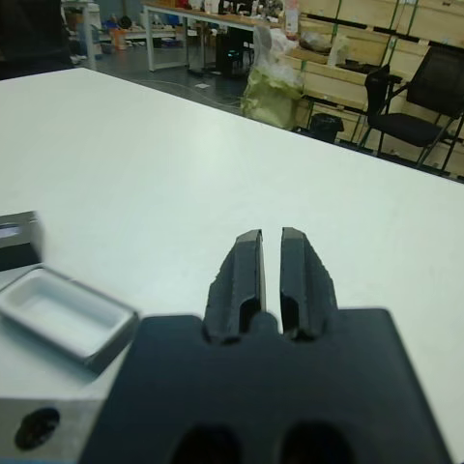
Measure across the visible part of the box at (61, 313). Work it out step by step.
Real size ≈ 4.9 cm
Edges: (46, 338), (81, 283)
Apparent size = √((81 − 46)² + (338 − 283)²) = 65 px
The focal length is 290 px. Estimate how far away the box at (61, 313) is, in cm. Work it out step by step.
Depth = focal length × real size / apparent size = 290 × 4.9 / 65 = 21.9 cm
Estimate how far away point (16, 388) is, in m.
0.19
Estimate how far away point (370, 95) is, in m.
2.05
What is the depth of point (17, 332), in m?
0.22
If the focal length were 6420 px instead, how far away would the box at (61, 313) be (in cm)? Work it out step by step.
Depth = focal length × real size / apparent size = 6420 × 4.9 / 65 = 484.0 cm
